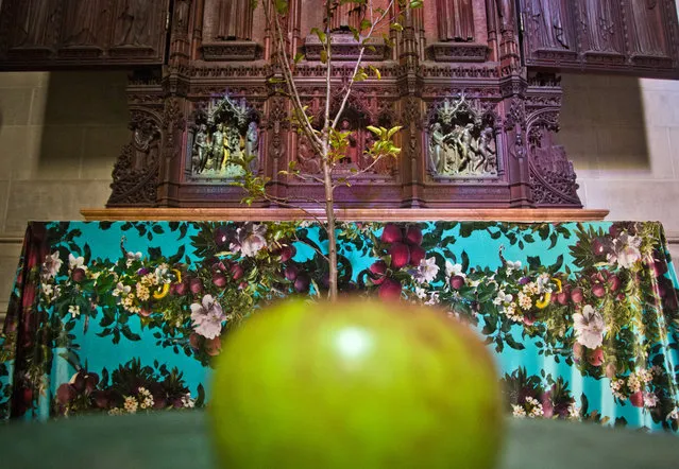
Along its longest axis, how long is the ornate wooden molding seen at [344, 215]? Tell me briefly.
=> Roughly 2.23 m at its longest.
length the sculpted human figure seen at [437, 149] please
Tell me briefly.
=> Roughly 0.27 m.
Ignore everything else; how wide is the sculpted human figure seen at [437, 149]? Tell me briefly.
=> 0.08 m
